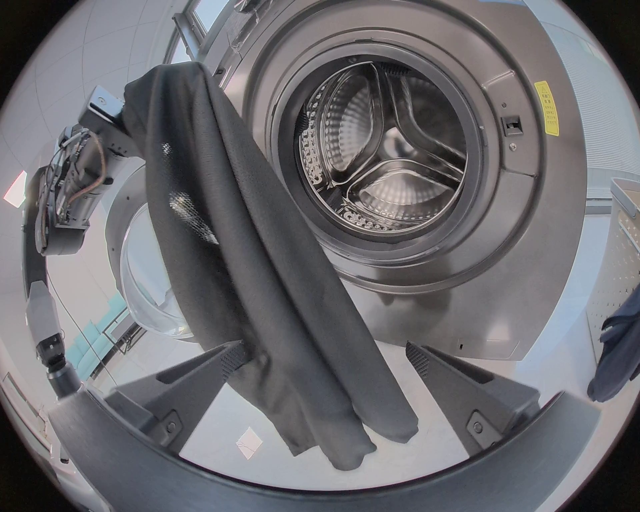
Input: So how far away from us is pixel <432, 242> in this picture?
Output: Somewhere near 0.219 m.
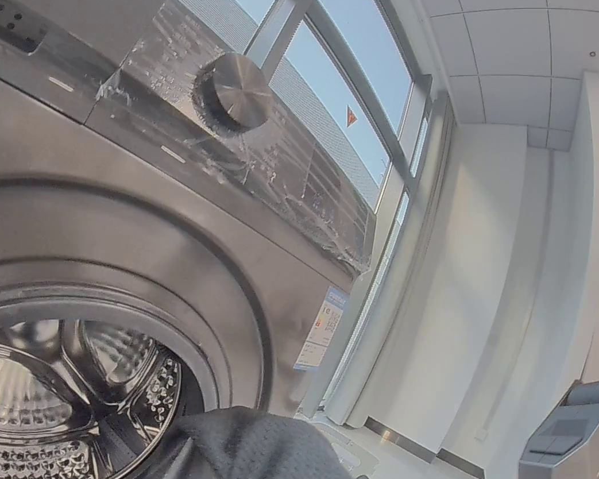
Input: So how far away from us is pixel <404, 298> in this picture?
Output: Somewhere near 2.284 m.
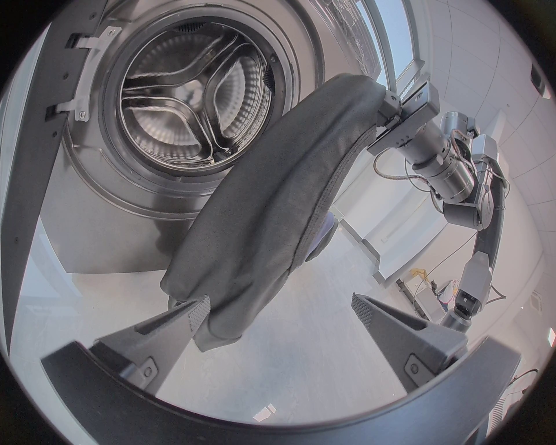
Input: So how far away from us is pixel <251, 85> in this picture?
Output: Somewhere near 0.395 m.
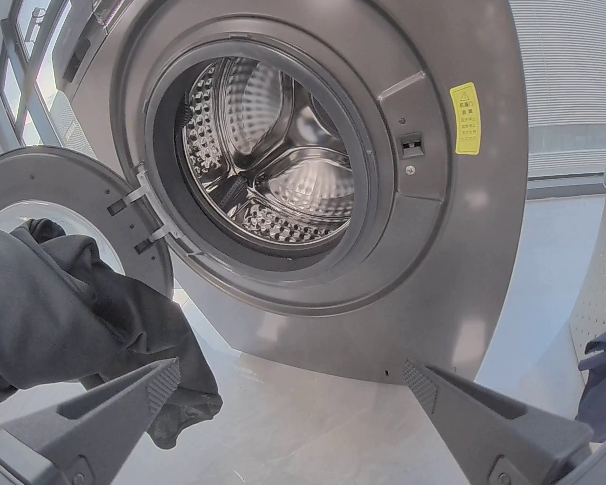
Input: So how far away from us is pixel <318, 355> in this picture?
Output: Somewhere near 0.468 m.
